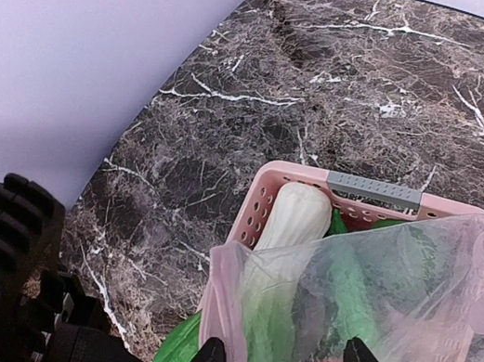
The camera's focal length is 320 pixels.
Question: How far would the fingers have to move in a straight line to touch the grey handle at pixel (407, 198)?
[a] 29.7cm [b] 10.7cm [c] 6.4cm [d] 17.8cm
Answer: [d] 17.8cm

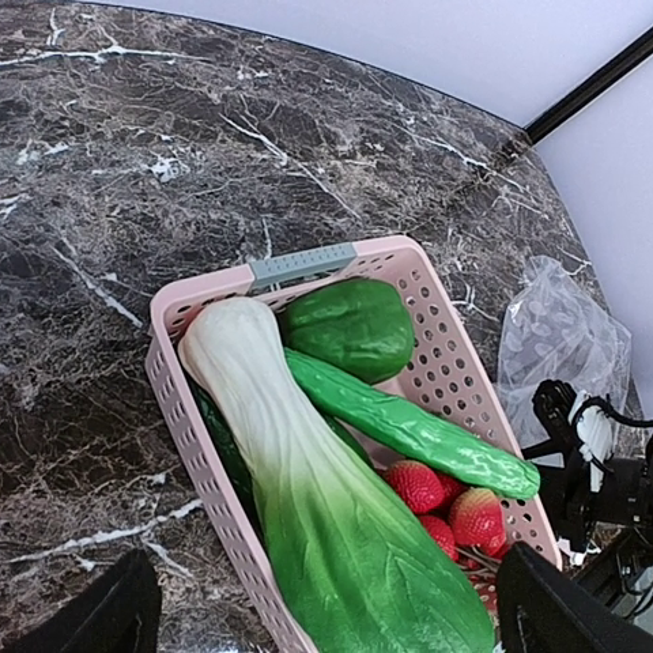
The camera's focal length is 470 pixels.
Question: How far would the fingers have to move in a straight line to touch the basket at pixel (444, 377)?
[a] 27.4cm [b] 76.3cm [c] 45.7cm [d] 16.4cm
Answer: [a] 27.4cm

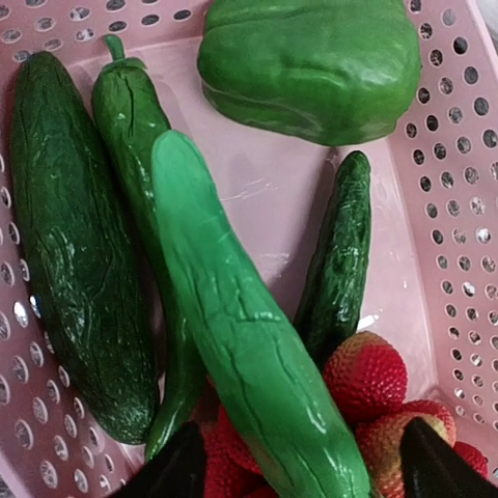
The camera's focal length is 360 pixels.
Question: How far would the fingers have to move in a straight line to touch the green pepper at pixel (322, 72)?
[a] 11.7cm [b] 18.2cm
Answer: [a] 11.7cm

